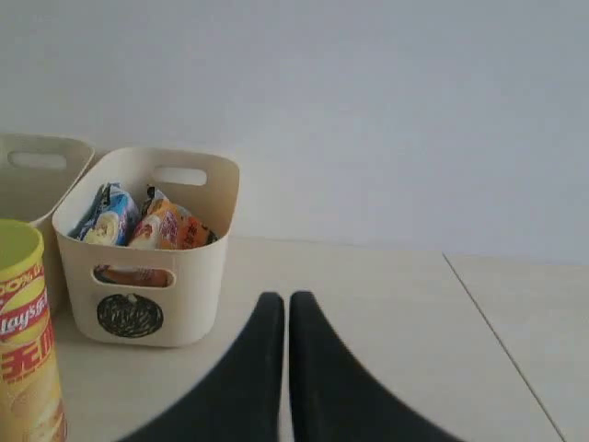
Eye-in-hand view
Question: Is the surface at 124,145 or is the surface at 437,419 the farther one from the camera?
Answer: The surface at 124,145.

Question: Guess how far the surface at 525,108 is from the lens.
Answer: Roughly 64.9 centimeters.

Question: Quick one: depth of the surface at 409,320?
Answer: Roughly 60.4 centimeters.

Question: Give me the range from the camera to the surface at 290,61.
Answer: Roughly 59.8 centimeters.

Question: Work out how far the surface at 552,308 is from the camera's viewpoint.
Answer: Roughly 67.0 centimeters.

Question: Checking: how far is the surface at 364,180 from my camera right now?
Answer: Roughly 69.3 centimeters.

